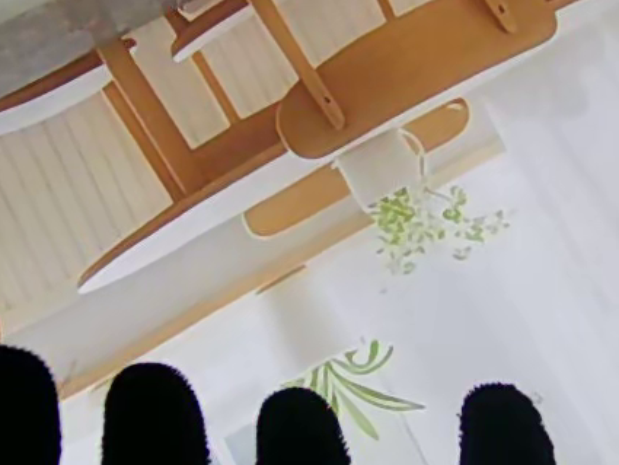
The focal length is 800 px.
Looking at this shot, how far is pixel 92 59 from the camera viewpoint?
513 millimetres

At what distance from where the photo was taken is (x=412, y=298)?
0.447 meters

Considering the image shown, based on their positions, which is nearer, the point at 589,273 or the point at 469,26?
the point at 589,273

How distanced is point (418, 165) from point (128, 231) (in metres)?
0.178

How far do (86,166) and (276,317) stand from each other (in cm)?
15.2

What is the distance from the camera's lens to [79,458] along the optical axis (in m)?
0.476

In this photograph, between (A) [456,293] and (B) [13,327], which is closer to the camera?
(A) [456,293]

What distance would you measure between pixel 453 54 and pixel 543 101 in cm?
6.0

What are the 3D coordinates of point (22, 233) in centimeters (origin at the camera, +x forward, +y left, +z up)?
(50.4, 17.1, -0.2)

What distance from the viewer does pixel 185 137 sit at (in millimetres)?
496

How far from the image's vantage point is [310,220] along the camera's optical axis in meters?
0.467

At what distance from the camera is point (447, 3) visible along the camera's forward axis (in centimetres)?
48.2

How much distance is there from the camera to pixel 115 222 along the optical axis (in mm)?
496

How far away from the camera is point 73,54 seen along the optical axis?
19.62 inches

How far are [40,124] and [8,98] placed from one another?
0.023 m

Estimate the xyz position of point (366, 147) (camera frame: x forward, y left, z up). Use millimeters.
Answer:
(468, -35, 49)

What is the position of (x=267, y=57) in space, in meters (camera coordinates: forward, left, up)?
(0.494, 0.024, 0.105)

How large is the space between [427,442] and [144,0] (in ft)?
0.963

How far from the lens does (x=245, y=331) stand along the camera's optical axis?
0.466 metres

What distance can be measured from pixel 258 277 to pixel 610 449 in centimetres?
22.0
